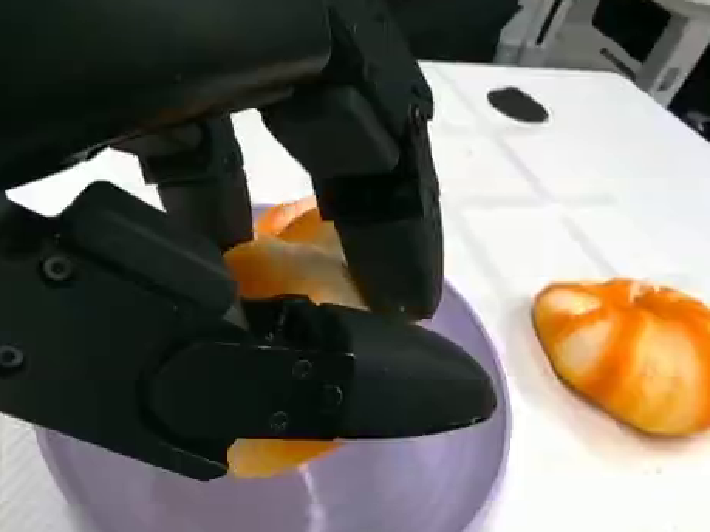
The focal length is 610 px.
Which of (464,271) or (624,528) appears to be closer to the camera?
(624,528)

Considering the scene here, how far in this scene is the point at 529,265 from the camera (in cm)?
39.1

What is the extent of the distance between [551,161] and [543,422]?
10.56 inches

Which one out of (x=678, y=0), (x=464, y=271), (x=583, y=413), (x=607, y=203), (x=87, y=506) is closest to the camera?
(x=87, y=506)

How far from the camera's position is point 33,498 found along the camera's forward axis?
0.221 m

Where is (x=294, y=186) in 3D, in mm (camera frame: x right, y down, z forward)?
(-39, -52, 395)

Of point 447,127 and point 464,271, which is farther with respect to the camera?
point 447,127

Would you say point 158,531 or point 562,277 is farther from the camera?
point 562,277

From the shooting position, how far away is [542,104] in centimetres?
58.1

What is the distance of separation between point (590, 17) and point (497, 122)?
1.406 metres

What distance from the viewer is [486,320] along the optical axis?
0.346 meters

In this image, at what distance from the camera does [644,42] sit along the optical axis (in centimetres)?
153.0

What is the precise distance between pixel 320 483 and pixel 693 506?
6.89 inches

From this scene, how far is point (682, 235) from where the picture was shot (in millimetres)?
464

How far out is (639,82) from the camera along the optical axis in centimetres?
106.4

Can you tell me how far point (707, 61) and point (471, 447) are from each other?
150.5 cm

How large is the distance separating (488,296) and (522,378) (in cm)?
5.8

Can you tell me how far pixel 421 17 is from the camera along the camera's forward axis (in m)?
0.733

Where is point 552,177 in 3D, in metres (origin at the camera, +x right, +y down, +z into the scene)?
(0.156, -0.071, 0.483)

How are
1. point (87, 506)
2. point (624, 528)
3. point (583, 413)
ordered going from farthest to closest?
point (583, 413) > point (624, 528) > point (87, 506)

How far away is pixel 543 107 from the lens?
0.577m

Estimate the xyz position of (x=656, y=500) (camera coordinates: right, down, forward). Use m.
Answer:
(0.137, 0.107, 0.285)
